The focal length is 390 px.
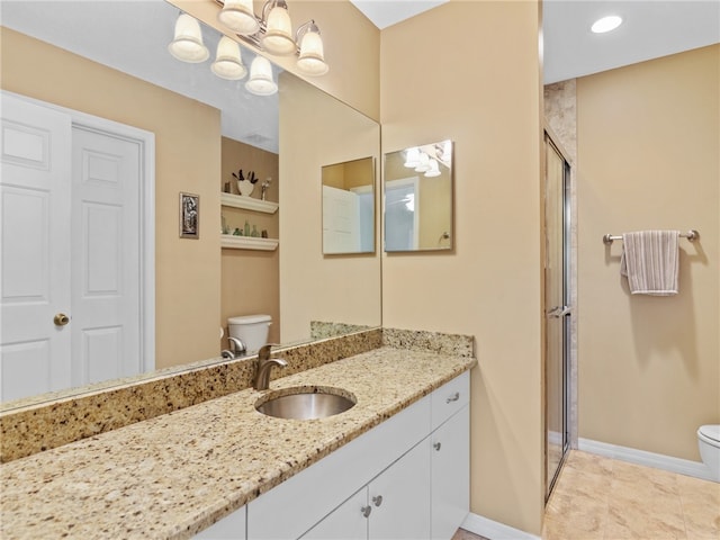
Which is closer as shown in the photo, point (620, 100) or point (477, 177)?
point (477, 177)

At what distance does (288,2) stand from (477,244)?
1338mm

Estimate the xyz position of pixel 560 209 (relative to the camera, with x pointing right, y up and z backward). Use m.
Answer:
(1.26, 0.38, -2.43)

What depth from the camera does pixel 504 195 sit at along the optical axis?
5.86 feet

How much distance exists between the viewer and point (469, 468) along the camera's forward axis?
185 cm

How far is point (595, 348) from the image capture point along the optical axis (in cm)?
266

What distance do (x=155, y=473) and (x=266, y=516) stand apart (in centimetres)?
25

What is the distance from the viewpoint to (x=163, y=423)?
107 centimetres

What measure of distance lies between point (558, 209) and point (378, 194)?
1.10m

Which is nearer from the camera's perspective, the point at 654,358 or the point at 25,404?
the point at 25,404

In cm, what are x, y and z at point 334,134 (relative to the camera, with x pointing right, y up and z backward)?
(-13, 69, -197)

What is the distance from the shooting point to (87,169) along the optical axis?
99 cm

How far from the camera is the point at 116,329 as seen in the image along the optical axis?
1.07m

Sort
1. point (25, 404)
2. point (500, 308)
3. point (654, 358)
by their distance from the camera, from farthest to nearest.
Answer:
point (654, 358) > point (500, 308) > point (25, 404)

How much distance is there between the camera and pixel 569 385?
268 cm

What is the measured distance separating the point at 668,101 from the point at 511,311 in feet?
6.11

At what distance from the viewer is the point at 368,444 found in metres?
1.13

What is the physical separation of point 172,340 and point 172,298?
129mm

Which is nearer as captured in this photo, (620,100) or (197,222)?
(197,222)

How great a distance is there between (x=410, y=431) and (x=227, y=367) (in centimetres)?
67

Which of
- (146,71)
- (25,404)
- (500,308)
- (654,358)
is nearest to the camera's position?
(25,404)

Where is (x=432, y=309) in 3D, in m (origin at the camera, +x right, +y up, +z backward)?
(0.37, -0.20, -1.99)

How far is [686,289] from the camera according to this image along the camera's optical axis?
7.76ft
